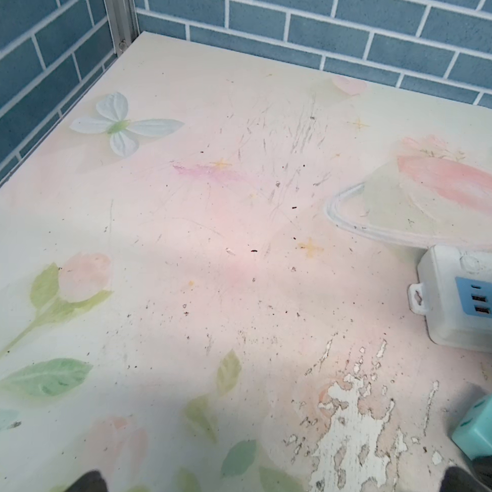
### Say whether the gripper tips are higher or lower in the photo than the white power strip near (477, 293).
The gripper tips are lower in the photo.

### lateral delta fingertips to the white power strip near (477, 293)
Something like 6.5in right.

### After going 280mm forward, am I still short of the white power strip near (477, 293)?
No

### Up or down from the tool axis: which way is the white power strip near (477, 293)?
The gripper should go down.

